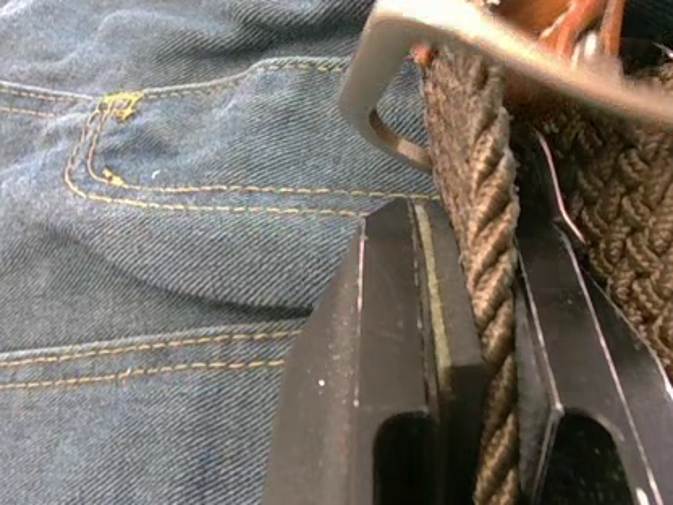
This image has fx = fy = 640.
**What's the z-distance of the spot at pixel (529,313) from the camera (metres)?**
0.061 metres

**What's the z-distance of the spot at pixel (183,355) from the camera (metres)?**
0.140 metres

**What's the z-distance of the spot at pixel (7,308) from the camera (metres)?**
0.180 metres

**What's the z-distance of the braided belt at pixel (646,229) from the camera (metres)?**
0.072 metres

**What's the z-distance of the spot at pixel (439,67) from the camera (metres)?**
0.078 metres

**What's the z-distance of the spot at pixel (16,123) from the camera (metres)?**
0.215 metres

